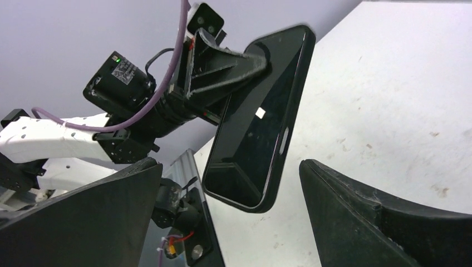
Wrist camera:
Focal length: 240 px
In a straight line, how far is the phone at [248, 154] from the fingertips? 3.5 cm
